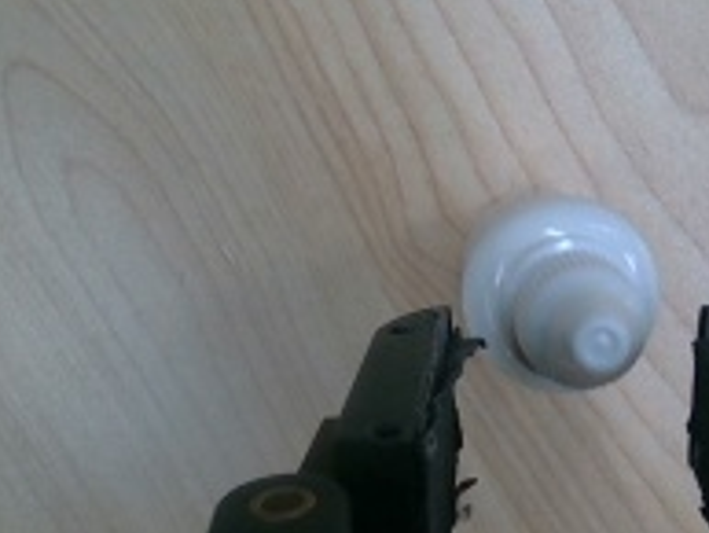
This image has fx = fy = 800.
[request] What distance separates the point at (258, 9) from the camera in inches? No need to be exact. Leave out the unit.
[reply] 7
[request] Could you check if the point at (163, 380) is closer to the camera than 4.9 in? (yes/no)
[reply] no
[request] Report the depth value at the point at (692, 156). Give it in inches. No need to be exact. Leave out the unit.
[reply] 6
[request] So how far away from us is the point at (159, 64) in this picture in inches? No need to be exact. Leave out the unit.
[reply] 7
[request] What's the camera depth reading for the point at (141, 86) in inches? No need to be exact. Leave out the unit.
[reply] 7
[request] distance from the point at (692, 156) to the point at (141, 86) in inches? No need to be exact. Leave out the unit.
[reply] 4
[request] what depth is the point at (475, 130) at
Give it in inches. No need to be exact. Leave out the unit.
[reply] 6
